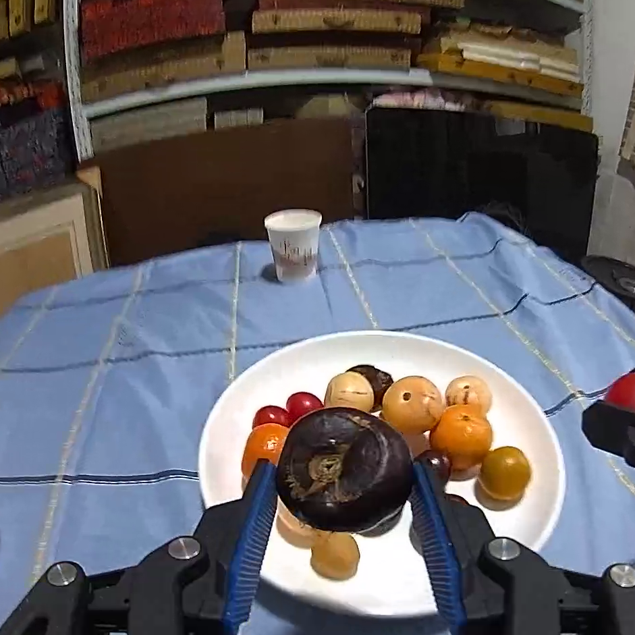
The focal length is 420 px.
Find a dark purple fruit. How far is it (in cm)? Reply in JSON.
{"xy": [344, 470], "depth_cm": 11.1}
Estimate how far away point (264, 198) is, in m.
1.226
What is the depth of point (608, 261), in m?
1.371
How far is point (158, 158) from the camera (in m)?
1.079
